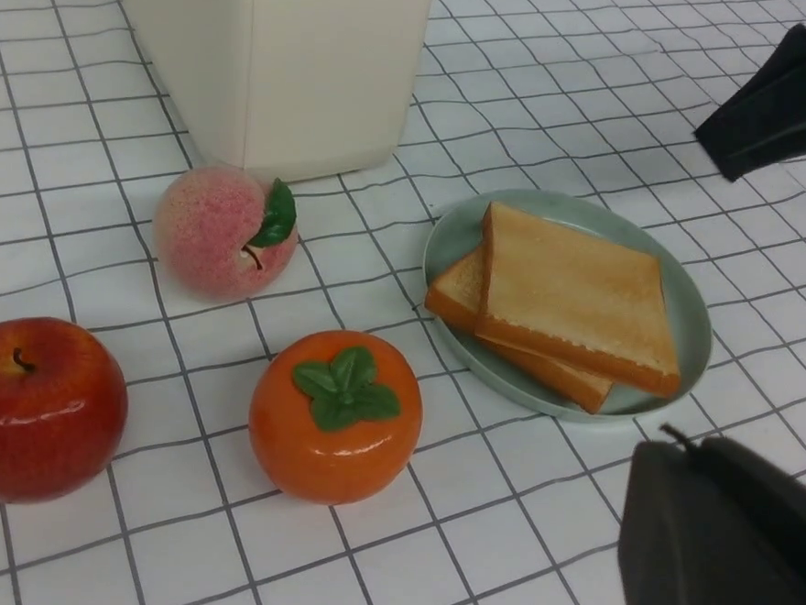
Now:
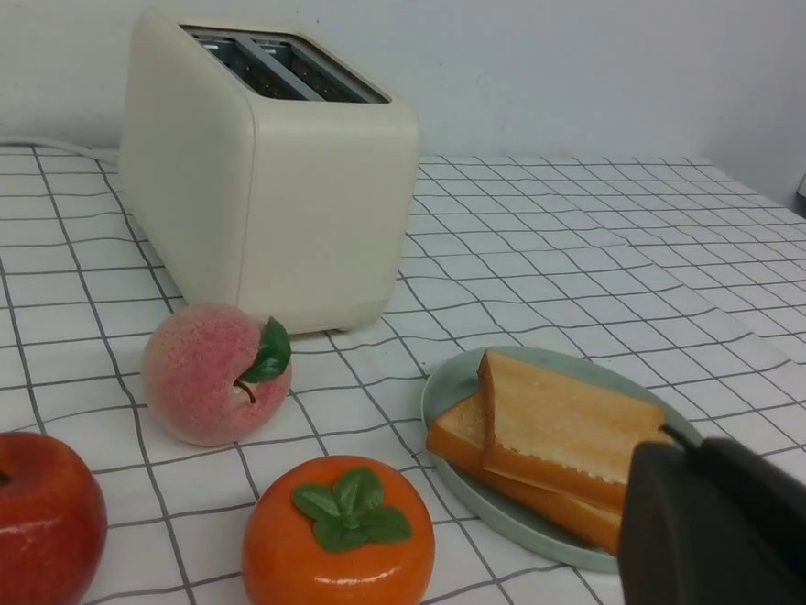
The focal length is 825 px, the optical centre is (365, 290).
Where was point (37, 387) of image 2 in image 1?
[57, 237]
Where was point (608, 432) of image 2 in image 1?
[600, 292]
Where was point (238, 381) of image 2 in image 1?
[245, 247]
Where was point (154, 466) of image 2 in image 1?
[171, 320]
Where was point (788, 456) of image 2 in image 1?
[780, 298]
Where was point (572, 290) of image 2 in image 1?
[593, 111]
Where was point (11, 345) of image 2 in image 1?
[29, 191]
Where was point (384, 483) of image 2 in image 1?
[377, 361]
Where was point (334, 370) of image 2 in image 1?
[343, 214]
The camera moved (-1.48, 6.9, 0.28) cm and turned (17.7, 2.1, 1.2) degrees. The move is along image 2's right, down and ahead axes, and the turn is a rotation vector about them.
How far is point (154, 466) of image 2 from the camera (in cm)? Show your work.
Match in image 1: (171, 320)
Lens distortion: small
Corrected for the turn = (171, 320) rotated by (-17.7, -2.1, -1.2) degrees = (129, 593)
Disparity in y = 593 − 466 = 127 px
Pixels from centre = 593 − 290 = 303 px
Depth = (focal length × move down − pixels from centre × move ahead) / disparity = (825 × 6.9 − 303 × 0.28) / 127 = (5692.5 − 84.84) / 127 = 5607.66 / 127 = 44.2 cm
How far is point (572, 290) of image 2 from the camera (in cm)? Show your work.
Match in image 1: (593, 111)
Lens distortion: small
Corrected for the turn = (593, 111) rotated by (-17.7, -2.1, -1.2) degrees = (556, 365)
Disparity in y = 365 − 290 = 75 px
Pixels from centre = 365 − 290 = 75 px
Depth = (focal length × move down − pixels from centre × move ahead) / disparity = (825 × 6.9 − 75 × 0.28) / 75 = (5692.5 − 21) / 75 = 5671.5 / 75 = 75.6 cm
